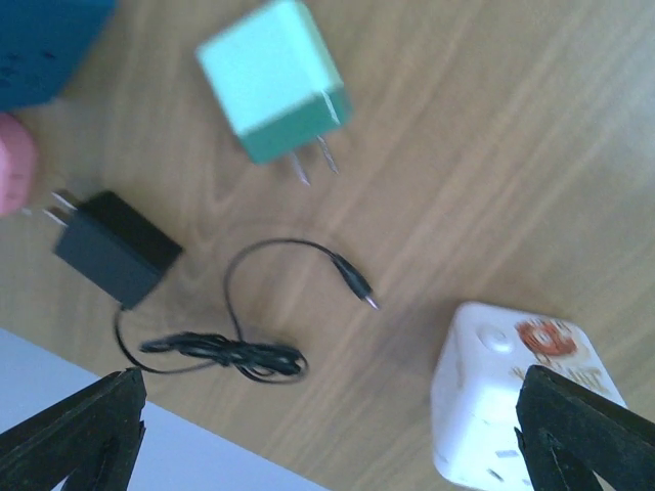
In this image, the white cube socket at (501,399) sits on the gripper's right.
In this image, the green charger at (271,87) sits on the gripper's left.
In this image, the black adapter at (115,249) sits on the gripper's left.
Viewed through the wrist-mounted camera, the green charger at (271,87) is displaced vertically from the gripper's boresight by 63mm up.
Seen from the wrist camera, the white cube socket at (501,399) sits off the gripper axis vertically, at 39mm down.
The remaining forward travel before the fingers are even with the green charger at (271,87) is 77mm.
